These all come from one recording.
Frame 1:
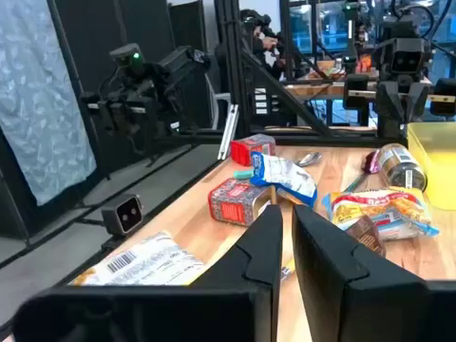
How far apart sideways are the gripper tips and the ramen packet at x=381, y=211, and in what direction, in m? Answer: right: 0.128 metres
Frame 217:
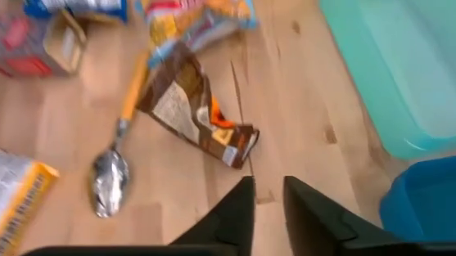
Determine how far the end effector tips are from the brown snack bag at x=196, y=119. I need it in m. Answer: 0.140 metres
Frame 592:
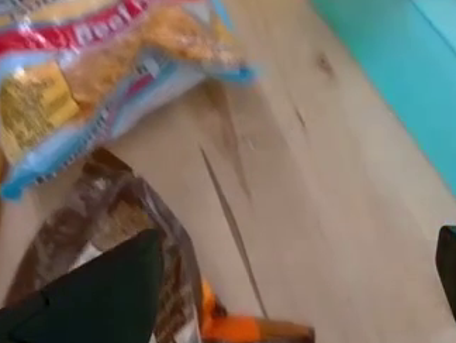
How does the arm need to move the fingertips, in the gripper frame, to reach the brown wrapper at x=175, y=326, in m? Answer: left: 0.042 metres, down: 0.045 metres and forward: 0.028 metres
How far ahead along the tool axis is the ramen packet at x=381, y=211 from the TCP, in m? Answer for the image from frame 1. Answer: 0.225 metres
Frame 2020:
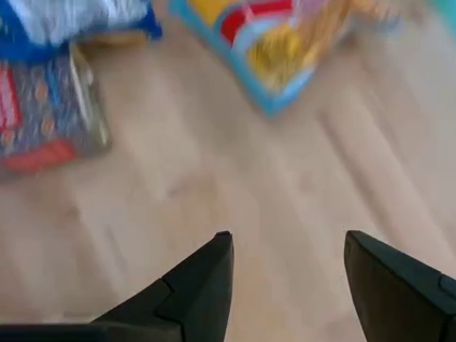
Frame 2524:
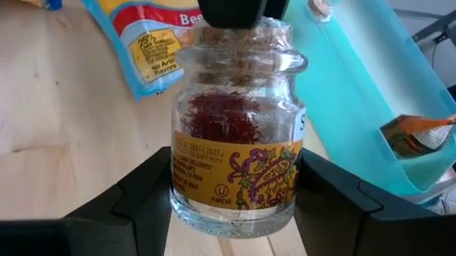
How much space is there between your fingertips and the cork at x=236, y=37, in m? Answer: 0.052 metres
